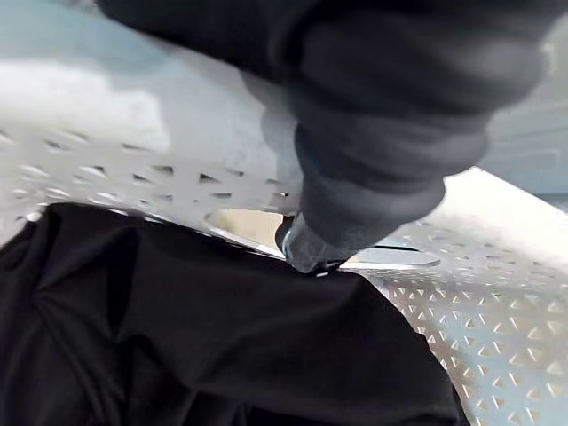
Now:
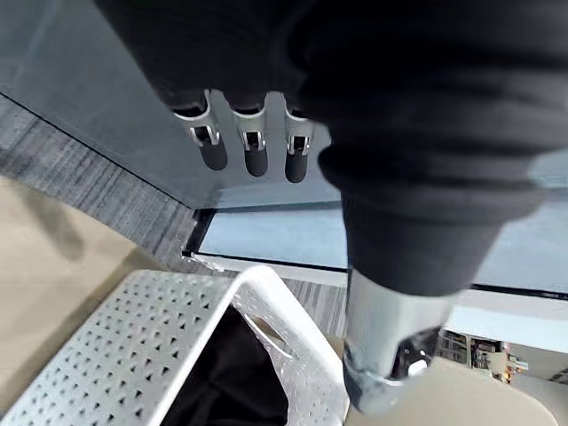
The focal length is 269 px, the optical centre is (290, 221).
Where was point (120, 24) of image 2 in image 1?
on the gripper
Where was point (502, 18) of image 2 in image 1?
on the gripper
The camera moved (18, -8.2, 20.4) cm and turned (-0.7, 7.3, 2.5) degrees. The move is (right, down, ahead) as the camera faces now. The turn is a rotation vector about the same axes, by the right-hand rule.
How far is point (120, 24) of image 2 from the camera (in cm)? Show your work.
Match in image 1: it moves with the camera, so can't triangulate
Estimated depth: about 5.7 cm
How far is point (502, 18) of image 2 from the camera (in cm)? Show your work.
Match in image 1: it moves with the camera, so can't triangulate
Estimated depth: about 3.2 cm
